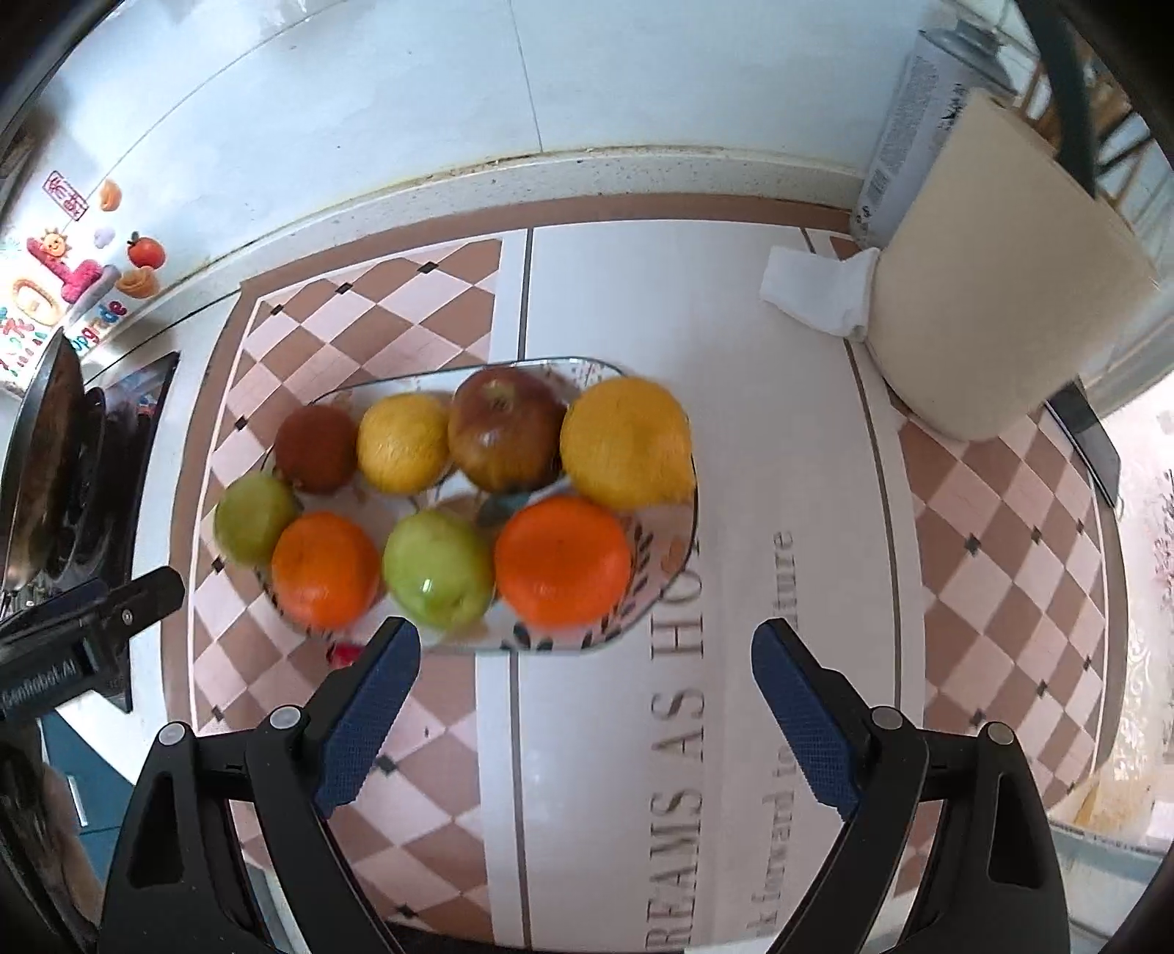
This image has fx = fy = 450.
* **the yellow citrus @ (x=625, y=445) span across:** 5.7 cm.
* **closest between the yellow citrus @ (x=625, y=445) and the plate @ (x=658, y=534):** The yellow citrus.
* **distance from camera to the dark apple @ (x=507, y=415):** 20.1 cm.
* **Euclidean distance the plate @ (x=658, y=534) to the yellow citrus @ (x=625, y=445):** 6.1 cm.
